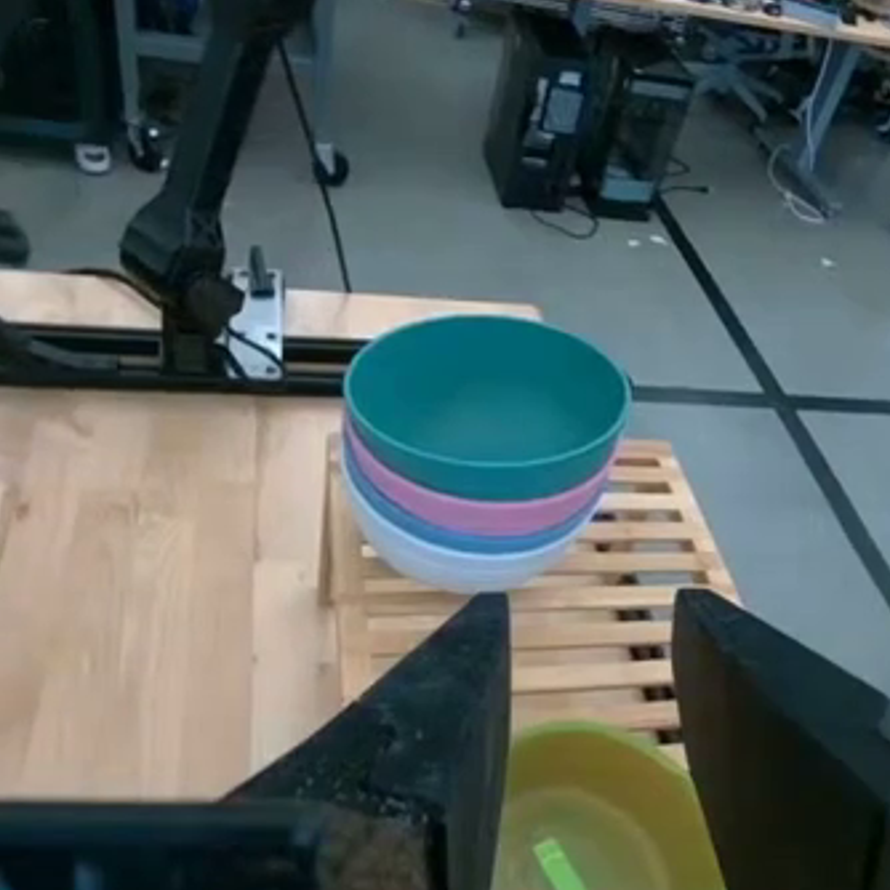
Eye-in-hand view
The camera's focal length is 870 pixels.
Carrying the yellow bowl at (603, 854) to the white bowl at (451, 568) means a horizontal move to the left in the frame.
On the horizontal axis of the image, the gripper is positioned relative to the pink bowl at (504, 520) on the right.
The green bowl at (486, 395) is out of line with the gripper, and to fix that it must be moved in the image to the right.
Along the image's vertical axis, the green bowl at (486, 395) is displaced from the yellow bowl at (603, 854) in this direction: up.
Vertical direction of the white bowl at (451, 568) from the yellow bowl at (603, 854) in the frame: up
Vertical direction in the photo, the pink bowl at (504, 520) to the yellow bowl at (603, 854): down.
